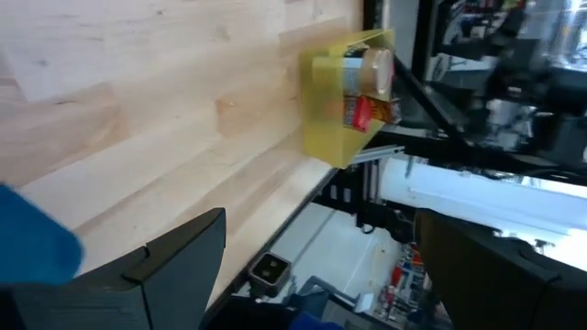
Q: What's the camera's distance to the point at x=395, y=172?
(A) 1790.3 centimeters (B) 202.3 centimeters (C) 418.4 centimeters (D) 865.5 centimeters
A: (C)
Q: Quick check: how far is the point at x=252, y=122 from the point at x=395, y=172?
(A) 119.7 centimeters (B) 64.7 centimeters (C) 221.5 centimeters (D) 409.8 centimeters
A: (D)
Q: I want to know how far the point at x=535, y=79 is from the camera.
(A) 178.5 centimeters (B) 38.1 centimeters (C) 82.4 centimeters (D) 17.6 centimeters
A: (B)
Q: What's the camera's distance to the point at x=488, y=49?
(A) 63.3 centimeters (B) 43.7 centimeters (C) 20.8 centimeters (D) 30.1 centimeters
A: (B)
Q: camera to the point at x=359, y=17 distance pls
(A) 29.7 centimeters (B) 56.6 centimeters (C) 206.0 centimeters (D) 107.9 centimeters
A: (B)
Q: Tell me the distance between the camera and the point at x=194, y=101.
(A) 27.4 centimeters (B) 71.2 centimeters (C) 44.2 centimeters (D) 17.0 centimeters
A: (A)
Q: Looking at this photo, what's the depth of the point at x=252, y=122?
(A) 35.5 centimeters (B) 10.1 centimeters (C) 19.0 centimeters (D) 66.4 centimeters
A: (A)
